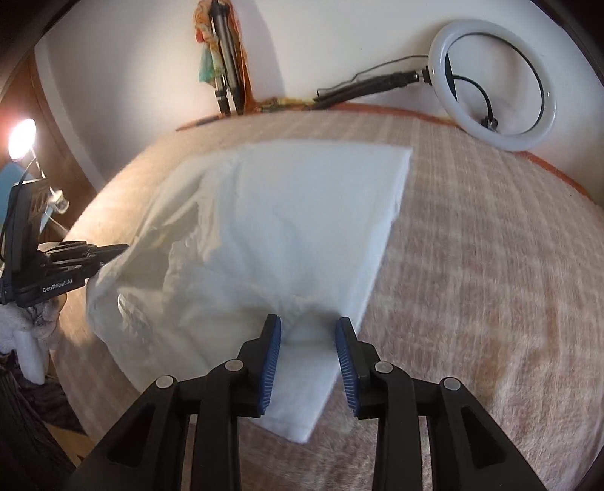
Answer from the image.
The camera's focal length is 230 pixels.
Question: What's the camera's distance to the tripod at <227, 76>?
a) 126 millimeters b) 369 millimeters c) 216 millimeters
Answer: b) 369 millimeters

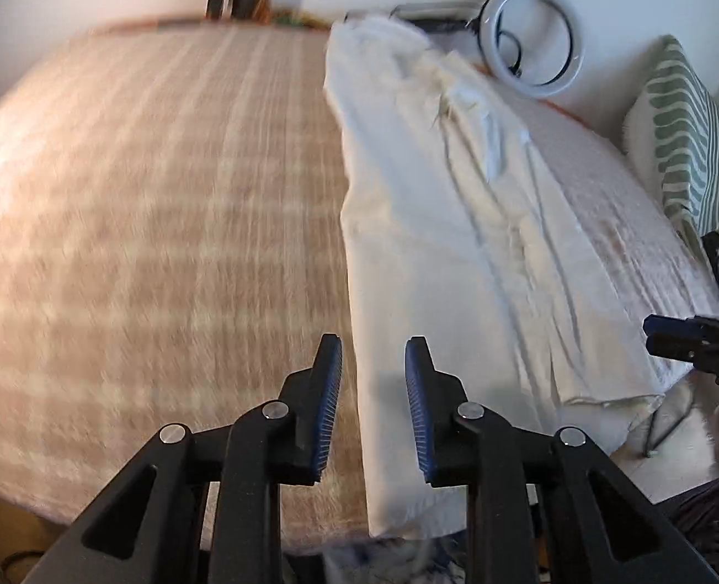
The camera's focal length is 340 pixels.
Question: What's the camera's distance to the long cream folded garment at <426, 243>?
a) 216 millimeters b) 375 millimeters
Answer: a) 216 millimeters

